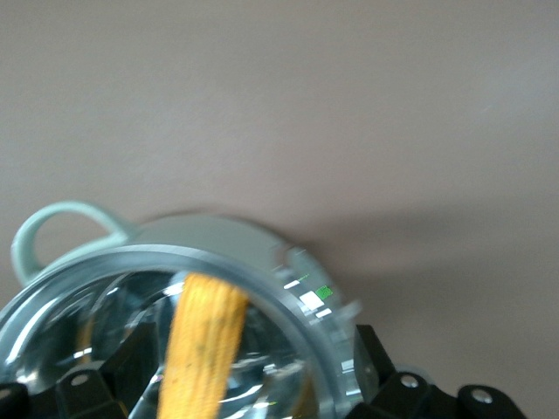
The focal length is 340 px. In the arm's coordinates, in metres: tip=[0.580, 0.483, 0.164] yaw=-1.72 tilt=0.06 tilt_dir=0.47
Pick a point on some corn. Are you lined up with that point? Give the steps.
Corn: pixel (208, 320)
Where the gripper would land: (265, 307)
Error right in the image ≈ -0.043 m
Error up in the image ≈ -0.023 m
Image right, in the arm's axes = (cos(yaw), sin(yaw)) = (cos(-1.72), sin(-1.72)) = (-0.149, -0.989)
Image up, in the arm's axes = (-sin(yaw), cos(yaw)) = (0.989, -0.149)
Move = error right × image right + error up × image up = -0.043 × (-0.149, -0.989) + (-0.023) × (0.989, -0.149) = (-0.016, 0.046) m
New position = tip + move = (0.580, 0.483) + (-0.016, 0.046) = (0.564, 0.529) m
Distance to move = √((-0.016)² + 0.046²) = 0.049 m
Lined up (within 0.02 m)? 0.049 ≥ 0.02, so no
